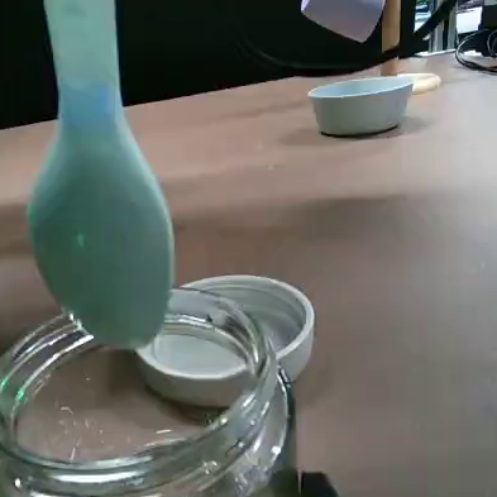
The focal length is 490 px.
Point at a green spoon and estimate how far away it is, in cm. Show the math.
Pixel: (99, 215)
Edge pixels: (38, 174), (154, 174)
Span in pixels = 154 − 38 = 116 px
True span ≈ 3.7 cm
Distance = focal length × true span ÷ span in pixels = 490 × 3.7 ÷ 116 = 15.6 cm
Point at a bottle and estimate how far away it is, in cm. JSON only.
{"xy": [138, 468], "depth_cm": 11.2}
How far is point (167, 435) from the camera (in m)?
0.195
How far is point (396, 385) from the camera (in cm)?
20.0
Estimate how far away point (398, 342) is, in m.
0.223
